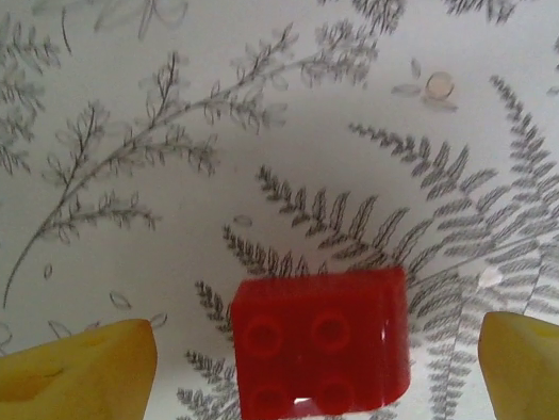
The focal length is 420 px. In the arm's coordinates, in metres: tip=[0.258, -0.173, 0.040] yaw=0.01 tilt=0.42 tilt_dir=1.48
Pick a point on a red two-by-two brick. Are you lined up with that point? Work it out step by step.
Red two-by-two brick: pixel (321, 341)
Where the gripper would land: (315, 328)
Error right in the picture ≈ 0.001 m
Error up in the picture ≈ -0.003 m
Picture right, in the arm's axes = (cos(yaw), sin(yaw)) = (cos(0.01), sin(0.01)) = (1.000, 0.010)
Picture up, in the arm's axes = (-sin(yaw), cos(yaw)) = (-0.010, 1.000)
Move = error right × picture right + error up × picture up = 0.001 × (1.000, 0.010) + (-0.003) × (-0.010, 1.000) = (0.001, -0.003) m
Target = tip + move = (0.258, -0.173) + (0.001, -0.003) = (0.259, -0.176) m
Length of the move = √(0.001² + (-0.003)²) = 0.003 m
Lined up (within 0.02 m)? 0.003 < 0.02, so yes
